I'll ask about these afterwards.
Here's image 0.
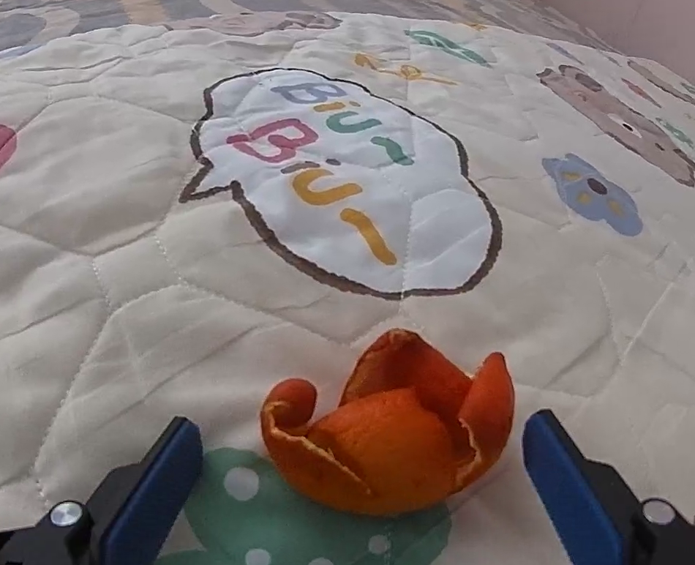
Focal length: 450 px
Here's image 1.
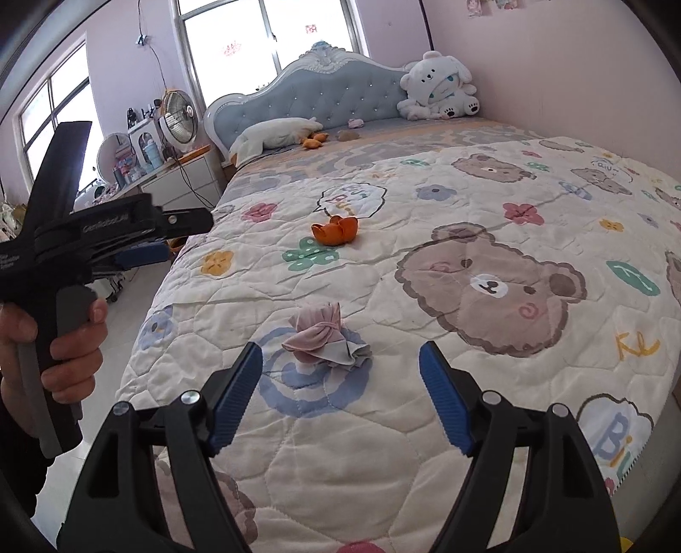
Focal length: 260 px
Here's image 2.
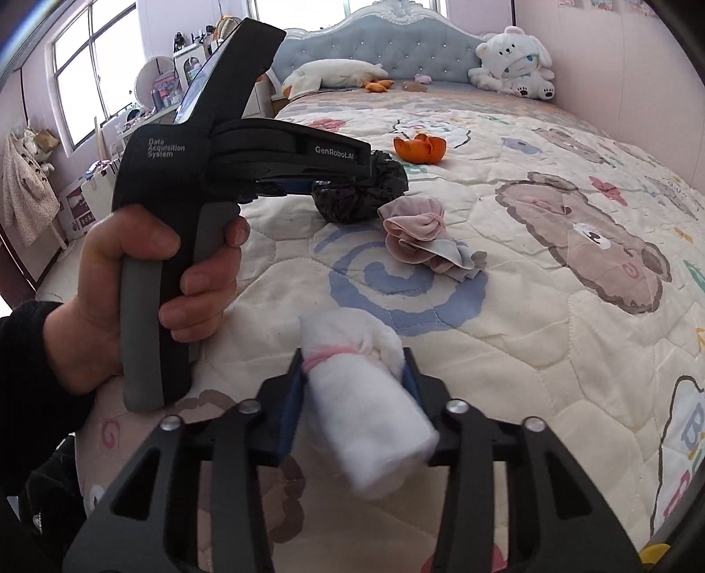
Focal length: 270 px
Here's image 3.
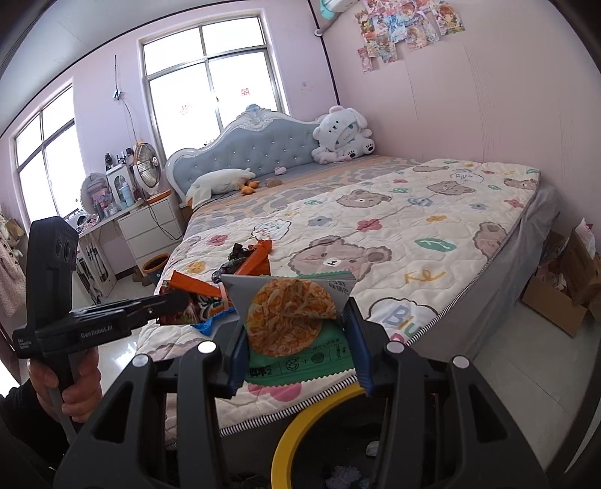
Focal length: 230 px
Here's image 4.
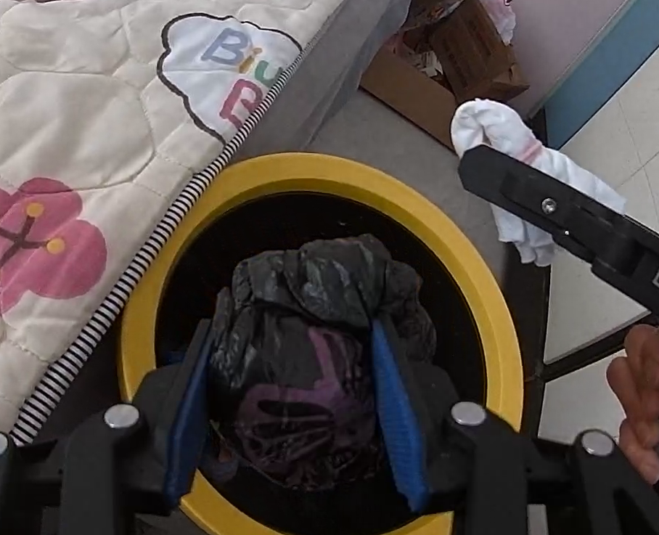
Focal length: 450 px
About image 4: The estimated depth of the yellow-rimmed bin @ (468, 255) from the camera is 0.339m.
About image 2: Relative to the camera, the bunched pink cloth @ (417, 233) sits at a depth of 0.160m.
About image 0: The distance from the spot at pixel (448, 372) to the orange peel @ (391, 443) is 0.025m.
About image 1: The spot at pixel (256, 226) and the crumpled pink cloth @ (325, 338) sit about 0.341m from each other.
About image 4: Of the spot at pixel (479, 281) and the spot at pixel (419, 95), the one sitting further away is the spot at pixel (419, 95).
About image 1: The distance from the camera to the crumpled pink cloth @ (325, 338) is 0.221m.
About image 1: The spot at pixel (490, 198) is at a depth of 0.426m.
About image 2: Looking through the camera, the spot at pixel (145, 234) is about 0.083m away.
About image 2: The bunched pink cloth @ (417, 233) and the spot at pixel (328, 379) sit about 0.106m from each other.
